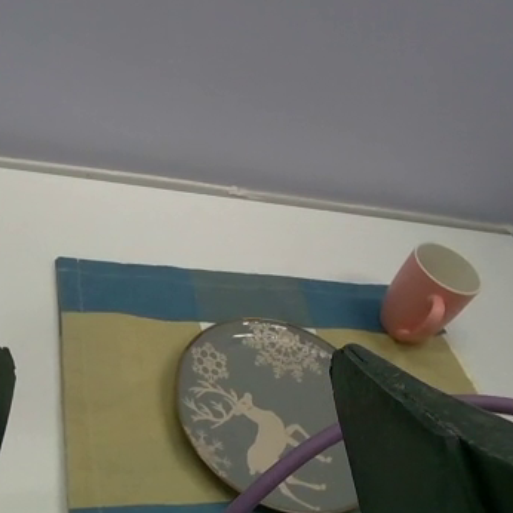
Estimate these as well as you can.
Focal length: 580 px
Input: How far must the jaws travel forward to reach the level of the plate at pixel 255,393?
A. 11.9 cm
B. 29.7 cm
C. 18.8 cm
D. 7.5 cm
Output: C. 18.8 cm
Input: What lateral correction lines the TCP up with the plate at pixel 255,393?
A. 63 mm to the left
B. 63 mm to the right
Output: B. 63 mm to the right
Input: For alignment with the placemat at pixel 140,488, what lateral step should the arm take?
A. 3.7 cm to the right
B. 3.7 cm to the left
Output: B. 3.7 cm to the left
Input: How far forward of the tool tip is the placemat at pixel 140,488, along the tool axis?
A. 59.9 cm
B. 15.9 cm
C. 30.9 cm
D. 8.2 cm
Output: D. 8.2 cm
